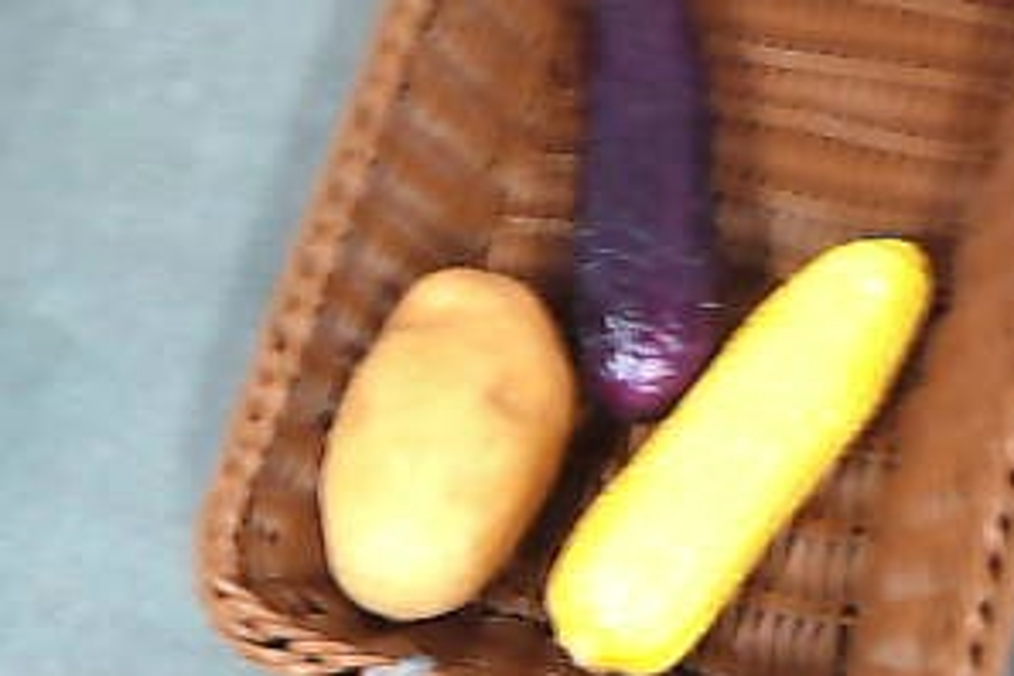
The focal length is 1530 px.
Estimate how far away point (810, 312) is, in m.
0.382
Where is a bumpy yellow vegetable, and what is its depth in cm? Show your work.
Pixel: (739, 459)
Edge pixels: (573, 663), (908, 244)
Apparent size = √((908 − 573)² + (663 − 244)²) = 536 px
Physical size ≈ 13.4 cm
Depth = focal length × physical size ÷ apparent size = 1530 × 13.4 ÷ 536 = 38.2 cm
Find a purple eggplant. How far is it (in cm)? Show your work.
Pixel: (643, 169)
Edge pixels: (578, 153), (711, 153)
Apparent size = 711 − 578 = 133 px
Physical size ≈ 3.5 cm
Depth = focal length × physical size ÷ apparent size = 1530 × 3.5 ÷ 133 = 40.3 cm
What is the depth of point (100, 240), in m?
0.494
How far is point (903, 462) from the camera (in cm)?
39.7
